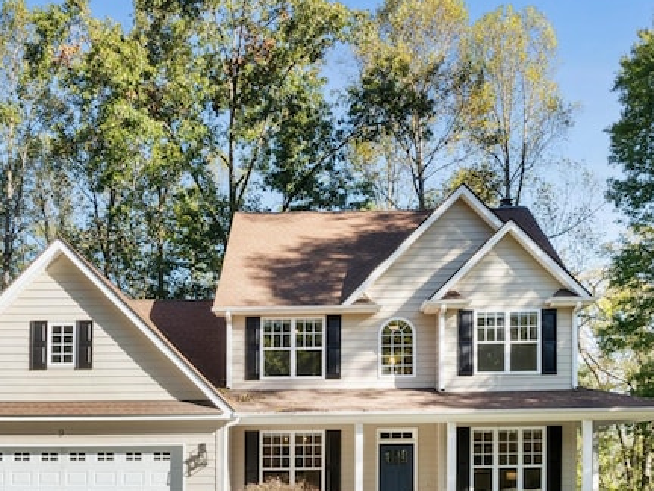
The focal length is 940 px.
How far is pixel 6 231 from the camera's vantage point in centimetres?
3218

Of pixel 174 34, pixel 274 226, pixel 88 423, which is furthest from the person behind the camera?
pixel 174 34

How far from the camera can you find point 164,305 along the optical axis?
80.4ft

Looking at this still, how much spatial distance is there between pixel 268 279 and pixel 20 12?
1575 cm

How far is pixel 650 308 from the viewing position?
2687 cm

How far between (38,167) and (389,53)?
13.1 m

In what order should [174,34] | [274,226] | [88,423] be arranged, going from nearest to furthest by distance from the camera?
1. [88,423]
2. [274,226]
3. [174,34]

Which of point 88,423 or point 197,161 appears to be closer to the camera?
point 88,423

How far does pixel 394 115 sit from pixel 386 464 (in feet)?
52.4

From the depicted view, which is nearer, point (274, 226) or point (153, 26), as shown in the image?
point (274, 226)

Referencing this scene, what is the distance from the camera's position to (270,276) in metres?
22.4

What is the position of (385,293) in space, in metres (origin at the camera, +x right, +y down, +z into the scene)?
(1.32, 1.08, 21.38)

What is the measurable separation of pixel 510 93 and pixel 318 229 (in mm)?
12319

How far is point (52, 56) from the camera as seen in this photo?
105 ft

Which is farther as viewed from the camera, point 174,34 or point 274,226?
point 174,34

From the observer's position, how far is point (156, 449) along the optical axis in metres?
18.7

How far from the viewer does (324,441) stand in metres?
19.9

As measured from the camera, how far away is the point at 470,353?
822 inches

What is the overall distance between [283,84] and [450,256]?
42.9 feet

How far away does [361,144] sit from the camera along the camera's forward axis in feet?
112

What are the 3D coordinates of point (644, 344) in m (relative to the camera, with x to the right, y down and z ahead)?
(8.96, 2.81, 26.89)

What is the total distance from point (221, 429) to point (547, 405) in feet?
21.7

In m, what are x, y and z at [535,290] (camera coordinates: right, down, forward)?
(4.61, 0.99, 21.00)
